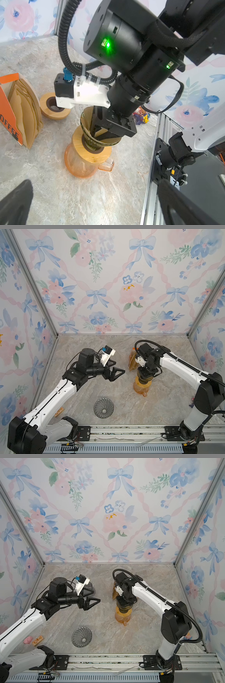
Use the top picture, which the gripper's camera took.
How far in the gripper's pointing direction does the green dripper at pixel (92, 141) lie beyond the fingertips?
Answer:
About 153 millimetres
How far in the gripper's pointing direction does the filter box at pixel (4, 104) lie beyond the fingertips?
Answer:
About 213 millimetres
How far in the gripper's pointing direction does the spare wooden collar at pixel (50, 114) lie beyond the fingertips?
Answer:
About 289 millimetres
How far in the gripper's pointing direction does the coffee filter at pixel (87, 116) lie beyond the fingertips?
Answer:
About 176 millimetres
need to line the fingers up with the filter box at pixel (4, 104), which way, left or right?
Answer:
Left
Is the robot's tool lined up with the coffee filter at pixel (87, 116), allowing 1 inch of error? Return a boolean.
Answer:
False
